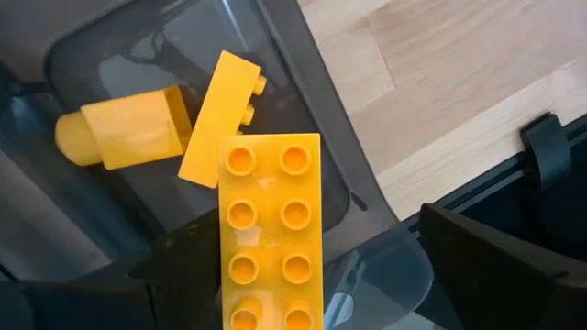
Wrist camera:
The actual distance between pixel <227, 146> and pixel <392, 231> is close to 19.2 cm.
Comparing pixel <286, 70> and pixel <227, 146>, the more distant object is pixel <286, 70>.
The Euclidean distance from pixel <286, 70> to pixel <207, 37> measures 5.1 cm.
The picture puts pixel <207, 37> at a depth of 17.4 cm.
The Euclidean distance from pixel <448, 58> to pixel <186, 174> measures 18.7 cm.
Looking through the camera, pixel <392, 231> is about 24.5 cm away.
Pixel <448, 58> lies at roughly 20.3 cm from the camera.
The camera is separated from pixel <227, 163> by 9.0 cm.
